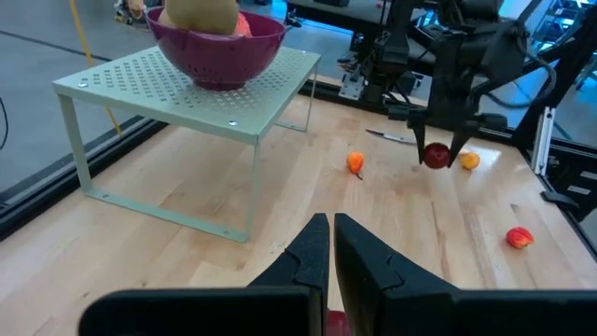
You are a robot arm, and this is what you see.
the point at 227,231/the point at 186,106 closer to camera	the point at 186,106
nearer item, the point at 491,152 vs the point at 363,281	the point at 363,281
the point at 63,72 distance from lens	249.5 cm
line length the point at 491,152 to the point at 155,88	67.9 cm
